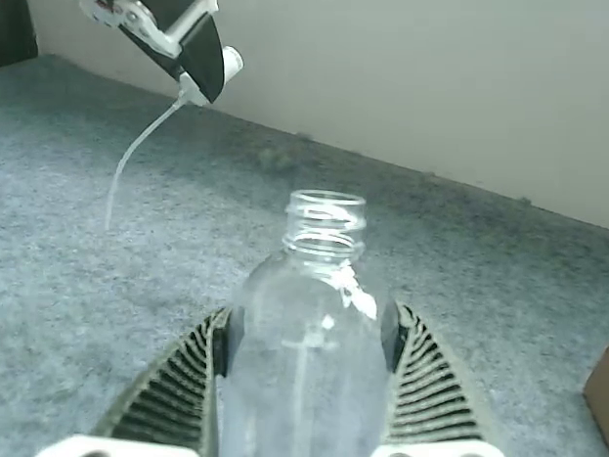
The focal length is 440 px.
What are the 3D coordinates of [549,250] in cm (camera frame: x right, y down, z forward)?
(21.0, 1.8, 37.3)

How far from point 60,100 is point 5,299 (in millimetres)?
359

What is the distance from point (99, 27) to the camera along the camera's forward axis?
0.599 metres

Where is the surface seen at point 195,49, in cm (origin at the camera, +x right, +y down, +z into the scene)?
(-5.8, -9.5, 23.6)

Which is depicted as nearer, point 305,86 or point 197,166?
point 197,166

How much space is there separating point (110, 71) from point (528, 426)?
64.5cm

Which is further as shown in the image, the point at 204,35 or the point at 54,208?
the point at 54,208

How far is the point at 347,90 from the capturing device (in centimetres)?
47.5

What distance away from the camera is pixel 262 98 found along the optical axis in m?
0.531

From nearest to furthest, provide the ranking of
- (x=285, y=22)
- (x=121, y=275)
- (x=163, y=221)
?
(x=121, y=275) < (x=163, y=221) < (x=285, y=22)

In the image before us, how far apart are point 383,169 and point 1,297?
0.351m

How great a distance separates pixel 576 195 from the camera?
0.413 meters

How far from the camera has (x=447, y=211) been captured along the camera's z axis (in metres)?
0.412

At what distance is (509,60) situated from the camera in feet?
1.278

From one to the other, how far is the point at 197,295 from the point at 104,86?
43.9 centimetres

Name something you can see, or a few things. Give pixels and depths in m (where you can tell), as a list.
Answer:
- upright clear bottle (310, 328)
- pale wall (431, 83): 0.431 m
- tube (136, 143)

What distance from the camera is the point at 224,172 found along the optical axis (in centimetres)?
43.7

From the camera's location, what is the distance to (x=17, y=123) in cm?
48.9
